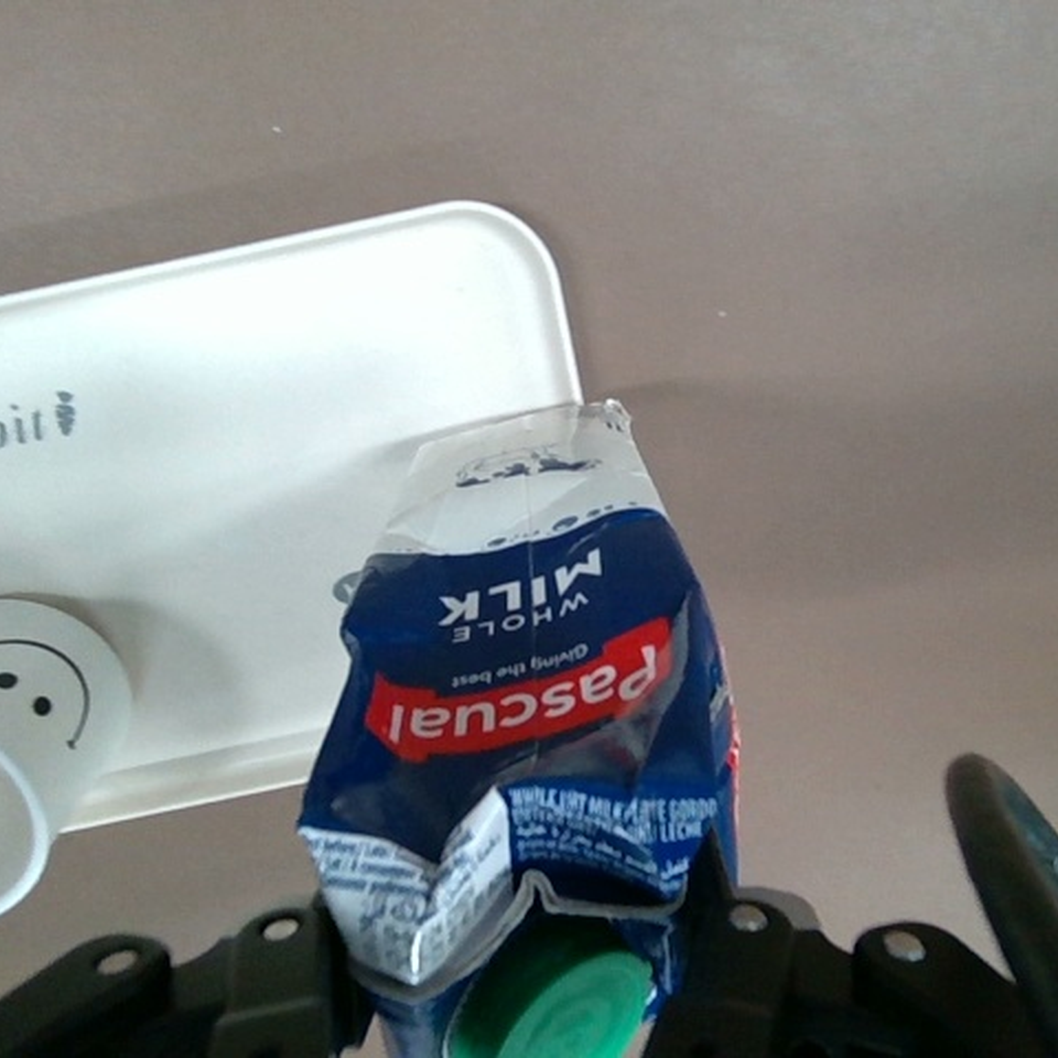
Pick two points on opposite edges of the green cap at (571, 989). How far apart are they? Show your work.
Real size: about 2.5 cm
Edge pixels: (470, 989), (651, 989)
Apparent size = 651 - 470 = 181 px
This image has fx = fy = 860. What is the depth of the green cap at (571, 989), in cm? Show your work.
Distance = focal length * real size / apparent size = 860 * 2.5 / 181 = 11.9 cm
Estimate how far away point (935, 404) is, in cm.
35.4
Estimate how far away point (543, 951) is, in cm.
11.4
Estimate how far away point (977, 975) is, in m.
0.101
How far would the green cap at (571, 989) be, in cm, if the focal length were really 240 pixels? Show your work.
Distance = focal length * real size / apparent size = 240 * 2.5 / 181 = 3.3 cm
